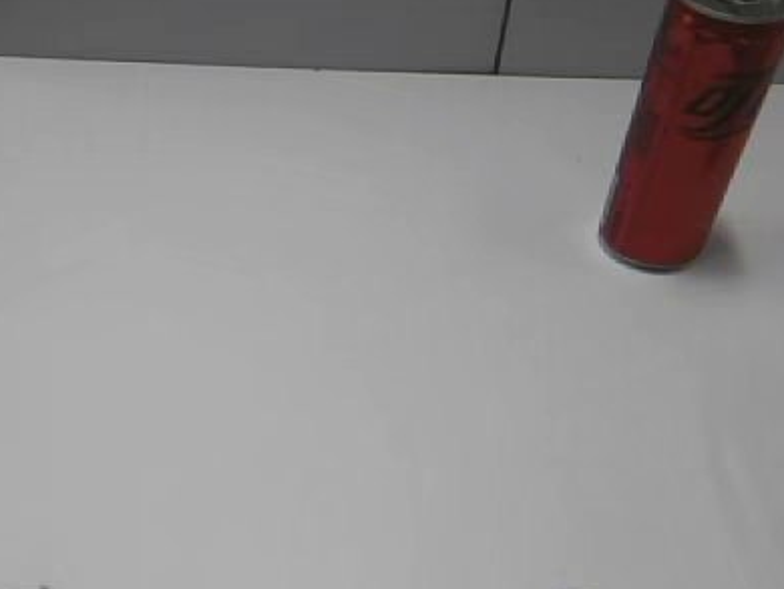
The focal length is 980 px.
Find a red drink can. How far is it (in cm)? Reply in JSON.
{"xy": [692, 119], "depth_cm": 47.1}
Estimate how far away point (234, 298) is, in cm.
52.5
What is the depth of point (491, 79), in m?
0.674
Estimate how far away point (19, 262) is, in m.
0.545
